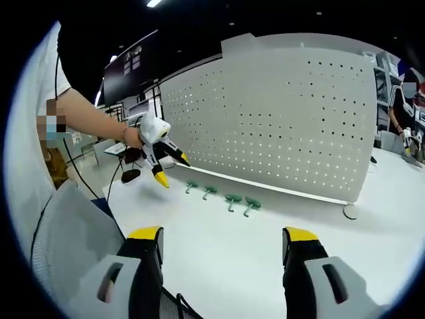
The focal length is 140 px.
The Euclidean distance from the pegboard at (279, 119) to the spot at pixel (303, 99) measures 0.08 m.
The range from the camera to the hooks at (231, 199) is 0.35 m.
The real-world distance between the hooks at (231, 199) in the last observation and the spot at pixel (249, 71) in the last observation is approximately 0.33 m.
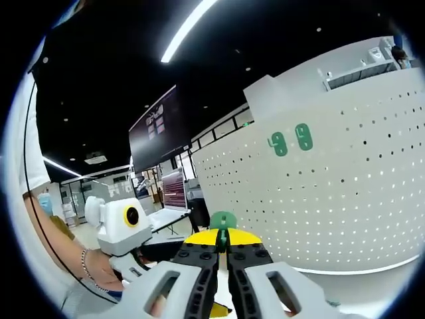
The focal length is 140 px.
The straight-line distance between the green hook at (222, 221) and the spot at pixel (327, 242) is 0.24 m.
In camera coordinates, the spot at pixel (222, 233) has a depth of 0.11 m.
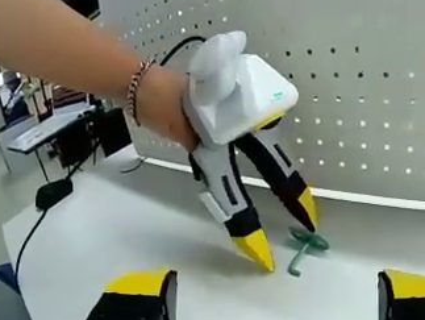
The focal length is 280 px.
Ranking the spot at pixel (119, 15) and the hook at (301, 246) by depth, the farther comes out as the spot at pixel (119, 15).
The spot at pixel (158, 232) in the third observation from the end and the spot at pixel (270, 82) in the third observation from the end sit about 0.34 m from each other.
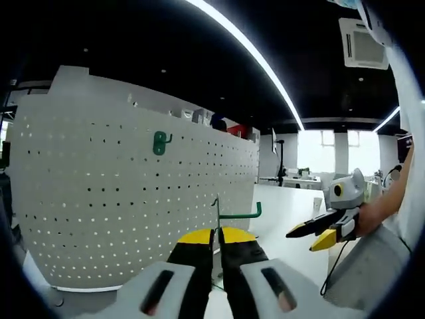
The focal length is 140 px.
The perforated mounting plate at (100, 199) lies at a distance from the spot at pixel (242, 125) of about 4.76 m.
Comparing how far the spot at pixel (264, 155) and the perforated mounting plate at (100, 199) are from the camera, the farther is the spot at pixel (264, 155).
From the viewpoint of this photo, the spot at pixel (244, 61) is 2.06 m away.
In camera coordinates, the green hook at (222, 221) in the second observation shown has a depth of 0.12 m.
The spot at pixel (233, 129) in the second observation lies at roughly 4.01 m from the camera.
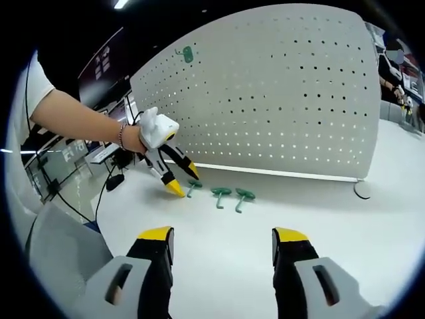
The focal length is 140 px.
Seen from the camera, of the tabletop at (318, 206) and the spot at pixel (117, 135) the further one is the spot at pixel (117, 135).
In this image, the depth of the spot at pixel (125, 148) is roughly 0.28 m.
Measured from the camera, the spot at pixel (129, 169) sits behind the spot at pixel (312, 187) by 0.33 m.
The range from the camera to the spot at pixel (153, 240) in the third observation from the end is 0.35 m.
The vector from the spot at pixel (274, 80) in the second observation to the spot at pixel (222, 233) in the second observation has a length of 3.07 m.
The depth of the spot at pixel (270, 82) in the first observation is 0.27 m.
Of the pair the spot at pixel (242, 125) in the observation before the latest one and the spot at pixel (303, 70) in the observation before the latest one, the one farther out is the spot at pixel (242, 125) in the observation before the latest one.
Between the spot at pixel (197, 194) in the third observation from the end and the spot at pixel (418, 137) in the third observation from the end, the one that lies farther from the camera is the spot at pixel (197, 194) in the third observation from the end.
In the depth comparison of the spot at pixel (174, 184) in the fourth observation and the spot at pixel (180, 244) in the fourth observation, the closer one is the spot at pixel (180, 244) in the fourth observation.
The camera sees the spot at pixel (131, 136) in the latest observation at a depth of 0.27 m.
